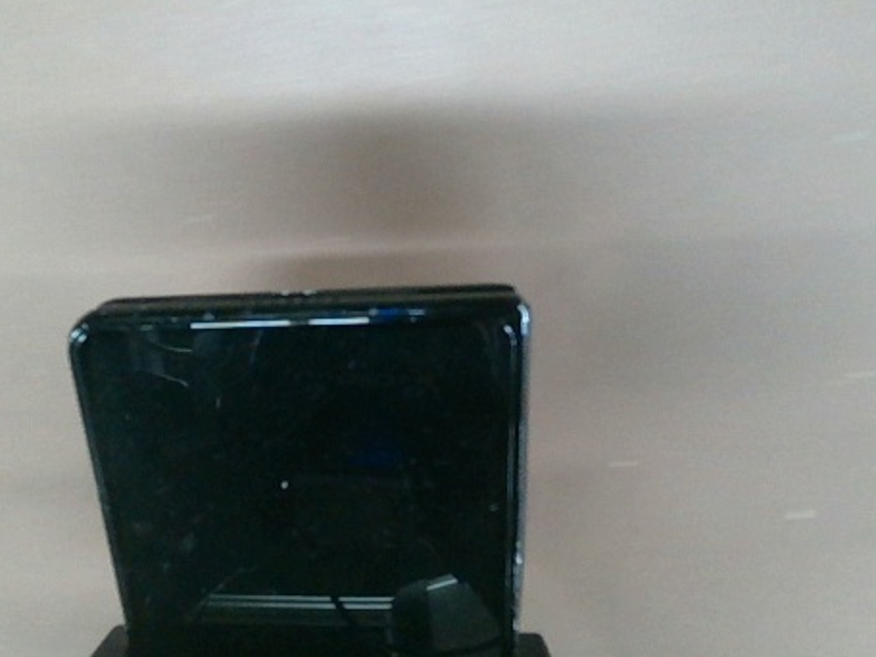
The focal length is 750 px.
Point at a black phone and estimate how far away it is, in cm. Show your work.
Location: (308, 454)
Edges: (114, 563), (519, 563)
Span in pixels = 519 - 114 = 405 px
True span ≈ 7.1 cm
Distance from the camera = focal length · true span / span in pixels = 750 · 7.1 / 405 = 13.1 cm
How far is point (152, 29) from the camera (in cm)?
17.7
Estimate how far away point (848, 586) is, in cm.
22.4
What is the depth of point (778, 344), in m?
0.198
